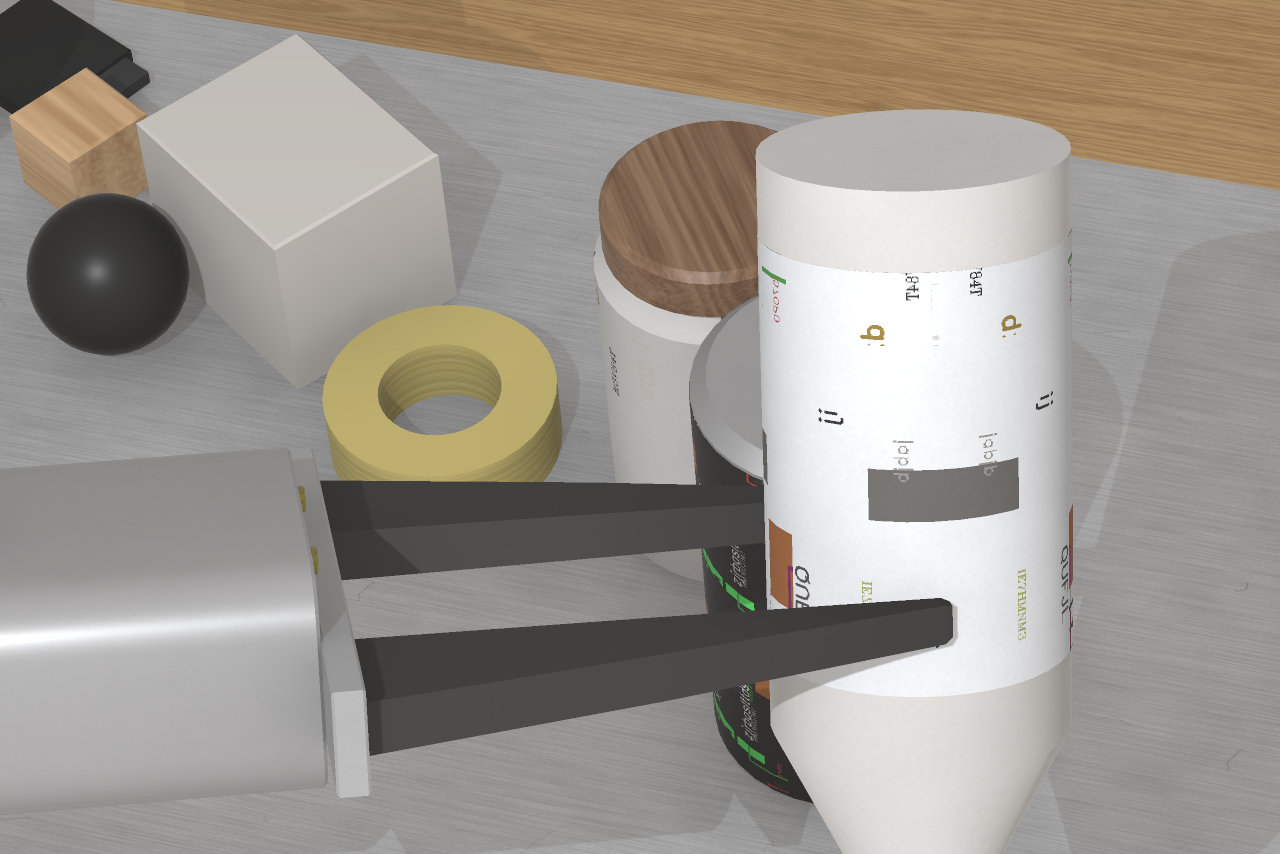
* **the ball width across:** 4 cm
